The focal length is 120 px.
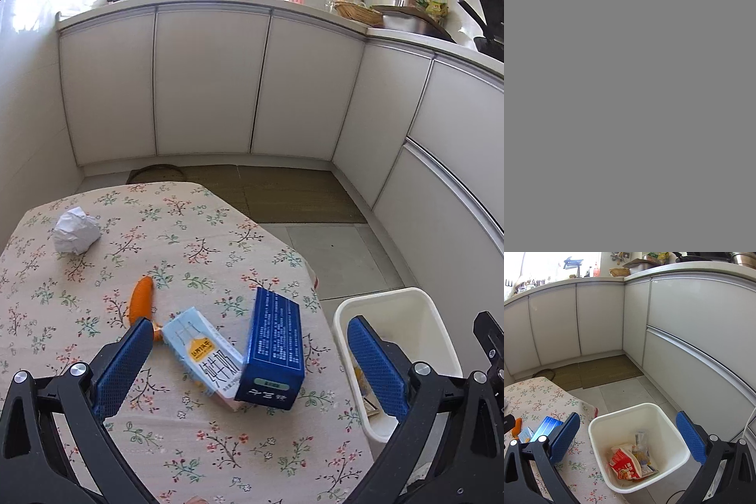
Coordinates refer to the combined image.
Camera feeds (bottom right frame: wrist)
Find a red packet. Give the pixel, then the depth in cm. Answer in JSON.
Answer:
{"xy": [624, 465], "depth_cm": 33.2}

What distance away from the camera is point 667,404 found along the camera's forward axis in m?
0.72

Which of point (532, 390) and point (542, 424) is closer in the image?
point (542, 424)

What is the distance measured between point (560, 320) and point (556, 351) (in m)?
0.27

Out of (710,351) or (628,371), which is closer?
(710,351)

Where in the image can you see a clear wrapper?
(641,443)

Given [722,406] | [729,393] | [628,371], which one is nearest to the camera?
[729,393]

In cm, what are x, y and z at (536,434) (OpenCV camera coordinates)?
(-20.8, 12.4, 18.1)

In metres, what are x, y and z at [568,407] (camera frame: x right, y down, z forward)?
(-0.199, 0.094, 0.341)

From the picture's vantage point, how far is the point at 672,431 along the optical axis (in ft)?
0.98

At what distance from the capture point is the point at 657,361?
0.69 metres

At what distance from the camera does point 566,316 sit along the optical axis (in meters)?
0.75

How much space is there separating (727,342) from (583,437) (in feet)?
1.70

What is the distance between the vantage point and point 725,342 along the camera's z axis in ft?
0.95

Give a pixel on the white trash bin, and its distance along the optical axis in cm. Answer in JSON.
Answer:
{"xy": [610, 420], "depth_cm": 33.6}

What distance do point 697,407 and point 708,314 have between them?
15.23 inches

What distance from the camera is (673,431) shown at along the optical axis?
0.29m

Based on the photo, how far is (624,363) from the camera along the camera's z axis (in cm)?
109.6

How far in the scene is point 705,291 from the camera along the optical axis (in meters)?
0.28

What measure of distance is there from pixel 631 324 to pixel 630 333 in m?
0.07
